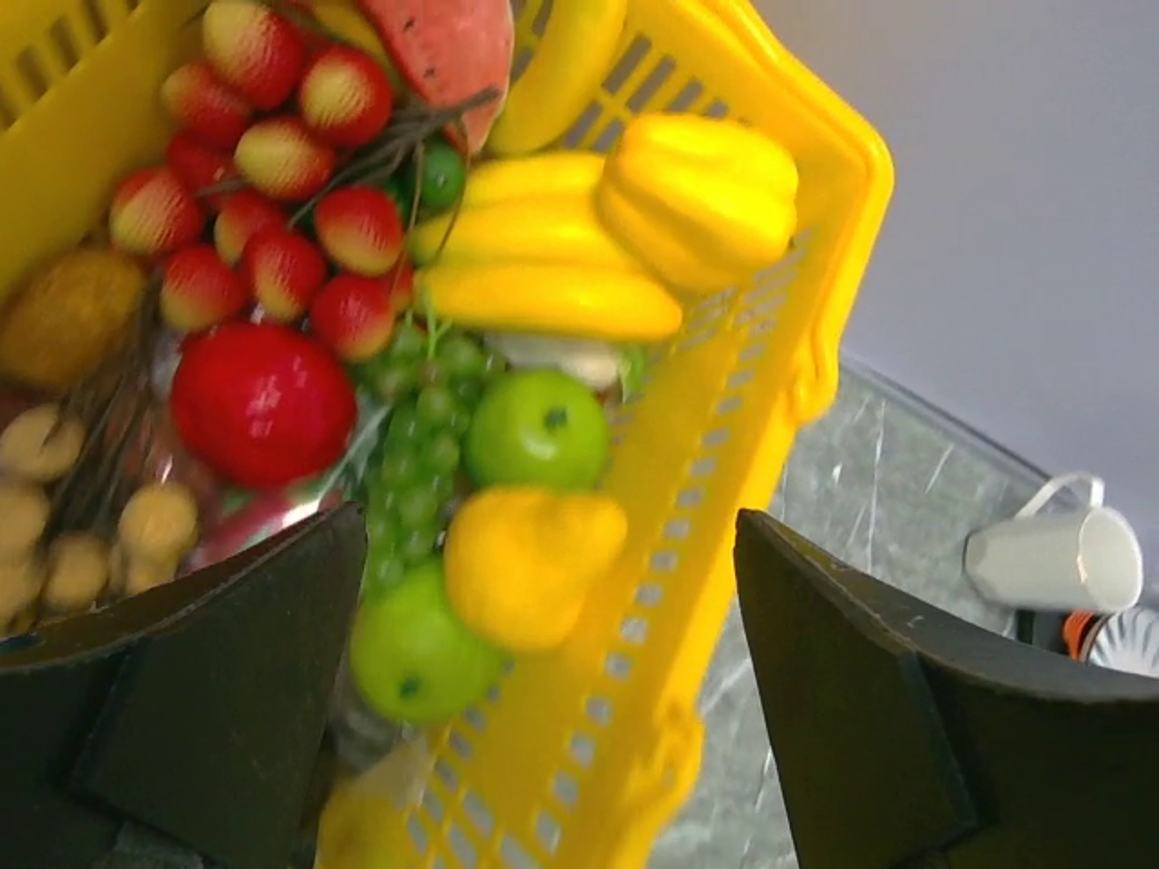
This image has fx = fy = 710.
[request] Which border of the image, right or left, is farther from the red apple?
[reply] right
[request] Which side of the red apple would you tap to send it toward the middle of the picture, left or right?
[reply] left
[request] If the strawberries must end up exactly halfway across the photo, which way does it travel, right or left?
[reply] right
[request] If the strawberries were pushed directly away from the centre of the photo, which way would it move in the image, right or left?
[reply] left
